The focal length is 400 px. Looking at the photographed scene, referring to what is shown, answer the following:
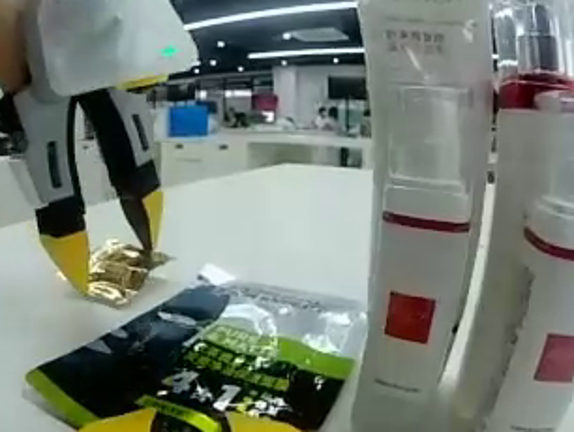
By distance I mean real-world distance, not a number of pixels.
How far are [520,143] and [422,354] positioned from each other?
2.94 inches

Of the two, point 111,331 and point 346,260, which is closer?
point 111,331

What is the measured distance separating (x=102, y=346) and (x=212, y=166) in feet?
8.716

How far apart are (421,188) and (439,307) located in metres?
0.036

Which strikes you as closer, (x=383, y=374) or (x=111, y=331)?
(x=383, y=374)

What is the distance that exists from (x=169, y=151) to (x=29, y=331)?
2788 millimetres

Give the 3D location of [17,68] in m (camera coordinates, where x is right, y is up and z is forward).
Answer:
(-0.130, 0.079, 0.157)

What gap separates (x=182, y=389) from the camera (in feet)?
0.495

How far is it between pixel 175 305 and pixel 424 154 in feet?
0.560

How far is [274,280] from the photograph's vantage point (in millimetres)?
278

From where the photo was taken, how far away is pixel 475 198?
0.126m

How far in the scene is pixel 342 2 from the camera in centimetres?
435.0

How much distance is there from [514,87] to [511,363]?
8.6cm

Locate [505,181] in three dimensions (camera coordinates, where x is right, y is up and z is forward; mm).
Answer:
(76, 13, 121)

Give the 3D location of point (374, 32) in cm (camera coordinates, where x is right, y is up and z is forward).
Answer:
(3.6, 6.8, 13.7)

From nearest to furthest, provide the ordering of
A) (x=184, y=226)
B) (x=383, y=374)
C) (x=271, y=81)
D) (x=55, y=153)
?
(x=383, y=374), (x=55, y=153), (x=184, y=226), (x=271, y=81)

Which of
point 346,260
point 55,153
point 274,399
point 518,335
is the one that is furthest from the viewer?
point 346,260

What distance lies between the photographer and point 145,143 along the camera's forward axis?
9.46 inches

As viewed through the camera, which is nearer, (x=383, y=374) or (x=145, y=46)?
(x=383, y=374)

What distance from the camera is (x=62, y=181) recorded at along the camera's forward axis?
0.640 feet

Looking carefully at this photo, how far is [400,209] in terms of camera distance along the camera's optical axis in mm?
113

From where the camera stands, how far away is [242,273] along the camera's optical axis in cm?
29.0

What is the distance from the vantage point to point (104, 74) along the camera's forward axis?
15.5cm
